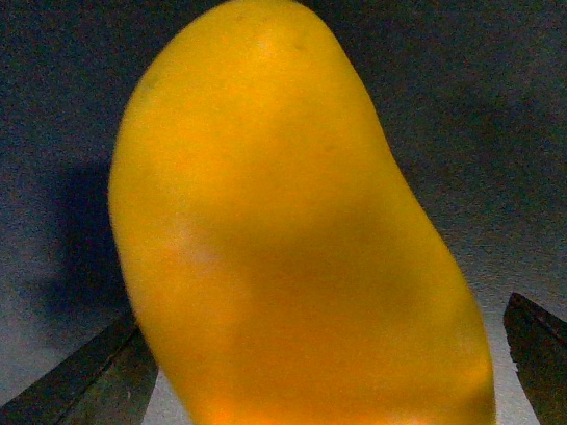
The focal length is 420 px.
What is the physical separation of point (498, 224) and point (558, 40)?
5.8cm

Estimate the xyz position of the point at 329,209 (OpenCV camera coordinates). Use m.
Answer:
(0.008, 0.000, 0.071)

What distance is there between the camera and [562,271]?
0.426ft

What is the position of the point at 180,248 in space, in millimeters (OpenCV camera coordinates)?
(-17, 6, 70)

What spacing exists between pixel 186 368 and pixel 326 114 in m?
0.051

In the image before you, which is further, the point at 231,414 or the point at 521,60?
the point at 521,60

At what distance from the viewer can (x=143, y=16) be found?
0.111 m

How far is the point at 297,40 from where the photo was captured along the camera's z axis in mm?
76

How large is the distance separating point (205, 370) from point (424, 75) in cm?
9.9

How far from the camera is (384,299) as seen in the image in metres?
0.071

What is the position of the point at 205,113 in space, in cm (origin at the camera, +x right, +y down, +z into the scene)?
(-1.3, -1.7, 7.1)

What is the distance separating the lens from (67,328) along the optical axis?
0.115 metres

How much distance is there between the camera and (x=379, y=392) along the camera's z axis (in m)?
0.069

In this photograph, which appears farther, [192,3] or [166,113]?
[192,3]

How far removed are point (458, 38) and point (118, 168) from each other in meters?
0.101

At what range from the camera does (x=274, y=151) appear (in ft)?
0.230

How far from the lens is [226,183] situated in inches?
2.72

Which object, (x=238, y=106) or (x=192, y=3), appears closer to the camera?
(x=238, y=106)

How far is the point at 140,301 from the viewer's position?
77mm

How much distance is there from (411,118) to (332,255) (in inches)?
2.68

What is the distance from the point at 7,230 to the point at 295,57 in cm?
9.0
